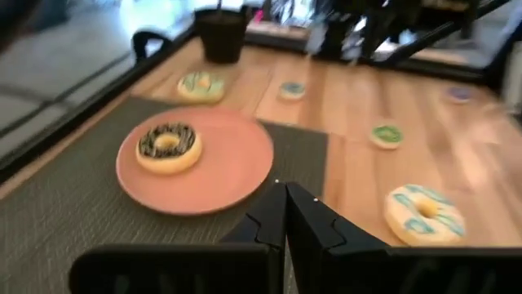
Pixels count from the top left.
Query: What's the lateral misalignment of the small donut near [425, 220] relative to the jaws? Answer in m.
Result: right 0.163 m
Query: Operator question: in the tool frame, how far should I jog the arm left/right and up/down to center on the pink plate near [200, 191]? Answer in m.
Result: left 0.086 m; down 0.099 m
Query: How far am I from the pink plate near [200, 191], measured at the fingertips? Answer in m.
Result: 0.226 m
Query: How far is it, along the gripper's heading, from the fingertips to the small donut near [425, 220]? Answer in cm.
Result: 14.2 cm
